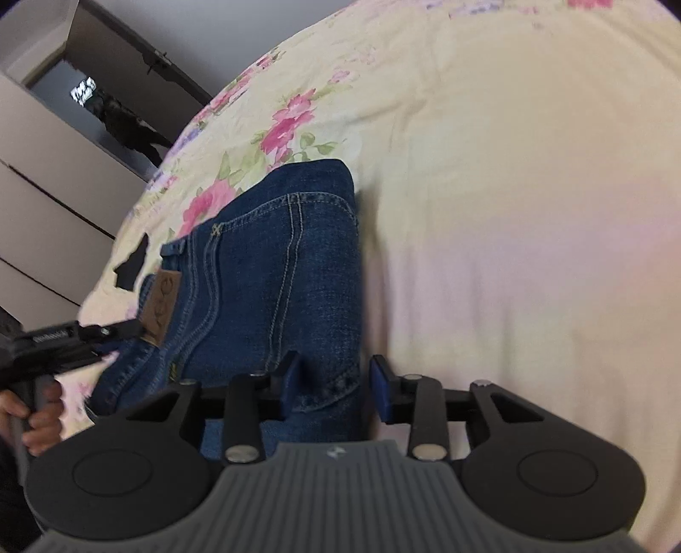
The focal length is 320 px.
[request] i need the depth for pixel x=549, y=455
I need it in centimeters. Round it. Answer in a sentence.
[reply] In this image, the depth of pixel x=549, y=455 is roughly 5 centimeters.
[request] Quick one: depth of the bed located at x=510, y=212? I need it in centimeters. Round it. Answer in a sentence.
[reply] Seen from the camera, the bed located at x=510, y=212 lies at a depth of 14 centimeters.
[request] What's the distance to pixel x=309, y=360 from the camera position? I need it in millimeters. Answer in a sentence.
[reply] From where the picture was taken, pixel x=309, y=360 is about 139 millimeters away.
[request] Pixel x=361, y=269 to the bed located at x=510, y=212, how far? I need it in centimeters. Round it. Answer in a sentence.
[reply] In the real scene, pixel x=361, y=269 and the bed located at x=510, y=212 are separated by 9 centimeters, point to point.
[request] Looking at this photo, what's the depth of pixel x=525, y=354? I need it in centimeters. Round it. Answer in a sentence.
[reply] Pixel x=525, y=354 lies at roughly 11 centimeters from the camera.
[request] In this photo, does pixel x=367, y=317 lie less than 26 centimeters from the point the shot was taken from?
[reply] yes
